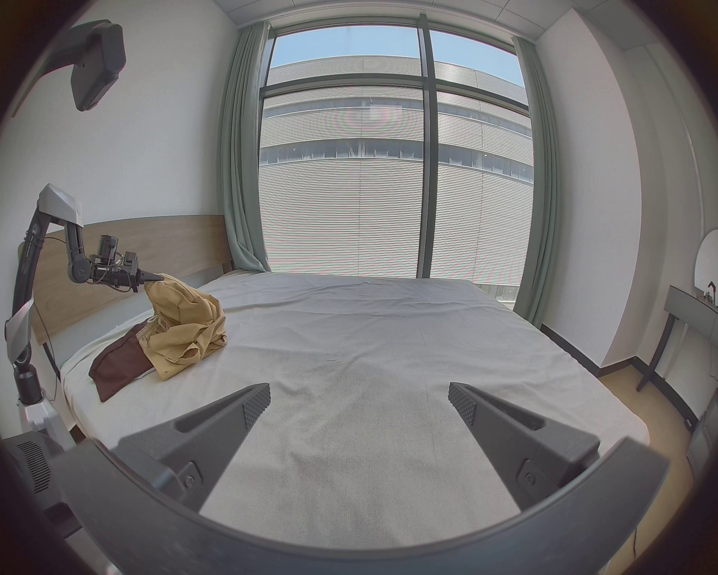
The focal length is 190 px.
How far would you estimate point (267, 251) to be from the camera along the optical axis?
60.00 inches

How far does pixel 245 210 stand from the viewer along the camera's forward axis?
1.318 meters

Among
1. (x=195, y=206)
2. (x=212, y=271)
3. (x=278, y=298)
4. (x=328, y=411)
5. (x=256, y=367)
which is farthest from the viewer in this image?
(x=212, y=271)

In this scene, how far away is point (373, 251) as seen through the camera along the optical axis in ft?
5.048

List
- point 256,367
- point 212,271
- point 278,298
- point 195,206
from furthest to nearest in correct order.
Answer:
point 212,271 → point 195,206 → point 278,298 → point 256,367

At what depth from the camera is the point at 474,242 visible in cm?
137.2

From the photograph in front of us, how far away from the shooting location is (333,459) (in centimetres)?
26.2

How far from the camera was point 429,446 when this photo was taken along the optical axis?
0.277 m

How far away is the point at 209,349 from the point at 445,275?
1540 millimetres

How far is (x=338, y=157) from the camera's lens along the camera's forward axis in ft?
4.370

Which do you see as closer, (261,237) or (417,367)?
(417,367)

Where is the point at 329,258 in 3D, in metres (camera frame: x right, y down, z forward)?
(-0.234, -0.238, 1.551)

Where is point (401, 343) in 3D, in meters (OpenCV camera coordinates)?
(0.142, 0.182, 0.616)

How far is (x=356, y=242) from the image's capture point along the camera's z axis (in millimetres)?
1517

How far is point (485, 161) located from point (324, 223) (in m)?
1.380

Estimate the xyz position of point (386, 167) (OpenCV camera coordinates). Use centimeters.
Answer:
(21.3, -92.6, 135.3)

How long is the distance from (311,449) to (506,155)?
6.750ft

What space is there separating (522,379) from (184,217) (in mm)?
1845

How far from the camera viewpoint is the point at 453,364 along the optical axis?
0.503m

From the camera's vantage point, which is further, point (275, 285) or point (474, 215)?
point (474, 215)

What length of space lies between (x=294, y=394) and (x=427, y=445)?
302 millimetres

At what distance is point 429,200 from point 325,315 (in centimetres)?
111.1

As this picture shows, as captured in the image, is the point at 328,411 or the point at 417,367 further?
the point at 417,367
